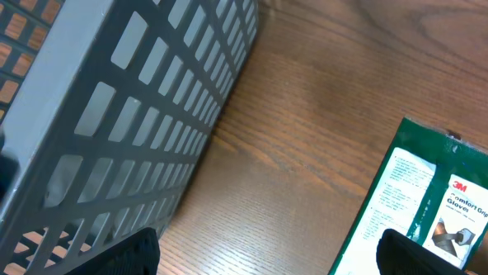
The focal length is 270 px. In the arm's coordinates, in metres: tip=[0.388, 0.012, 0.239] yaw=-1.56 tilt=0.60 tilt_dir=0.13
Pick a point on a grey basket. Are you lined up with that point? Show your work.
Grey basket: pixel (118, 102)
Going straight down, the gripper lands at: (280, 203)
Offset right in the picture ~ -0.075 m
Offset up in the picture ~ 0.060 m
Picture right, in the arm's axes = (cos(yaw), sin(yaw)) = (cos(-1.56), sin(-1.56)) = (0.011, -1.000)
Picture up, in the arm's axes = (-sin(yaw), cos(yaw)) = (1.000, 0.011)
Move = offset right * picture right + offset up * picture up = -0.075 * (0.011, -1.000) + 0.060 * (1.000, 0.011) = (0.059, 0.076) m
New position = tip + move = (0.388, 0.012) + (0.059, 0.076) = (0.447, 0.088) m
Distance to move = sqrt(0.059**2 + 0.076**2) = 0.096 m
Lined up (within 0.02 m)? 0.096 >= 0.02, so no
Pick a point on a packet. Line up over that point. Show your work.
Packet: pixel (438, 189)
Going straight down, the gripper lands at: (280, 203)
Offset right in the picture ~ 0.185 m
Offset up in the picture ~ 0.020 m
Picture right, in the arm's axes = (cos(yaw), sin(yaw)) = (cos(-1.56), sin(-1.56)) = (0.011, -1.000)
Picture up, in the arm's axes = (-sin(yaw), cos(yaw)) = (1.000, 0.011)
Move = offset right * picture right + offset up * picture up = 0.185 * (0.011, -1.000) + 0.020 * (1.000, 0.011) = (0.022, -0.185) m
New position = tip + move = (0.388, 0.012) + (0.022, -0.185) = (0.410, -0.173) m
Distance to move = sqrt(0.022**2 + (-0.185)**2) = 0.186 m
Lined up before moving (within 0.02 m)? 0.186 >= 0.02, so no
